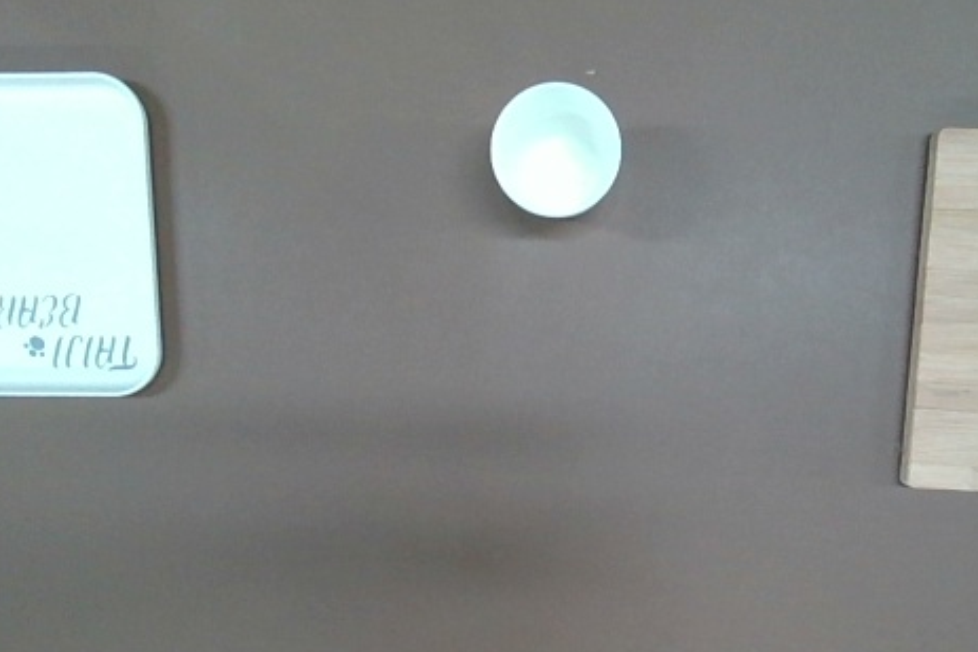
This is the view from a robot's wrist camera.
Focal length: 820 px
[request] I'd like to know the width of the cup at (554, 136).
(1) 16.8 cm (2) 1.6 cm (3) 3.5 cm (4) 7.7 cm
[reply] 4
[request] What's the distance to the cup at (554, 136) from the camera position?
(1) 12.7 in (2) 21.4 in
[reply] 2
